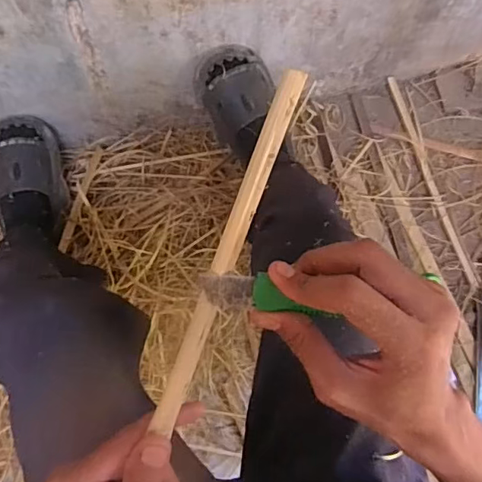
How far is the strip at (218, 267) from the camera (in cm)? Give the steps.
Opposite edges: (297, 70), (157, 434)
Actual span ~ 21.1 cm
Span in the image = sqrt((297 - 157)**2 + (434 - 70)**2) = 390 px
Focal length ~ 510 px
Depth = focal length * actual span / span in the image = 510 * 21.1 / 390 = 27.6 cm
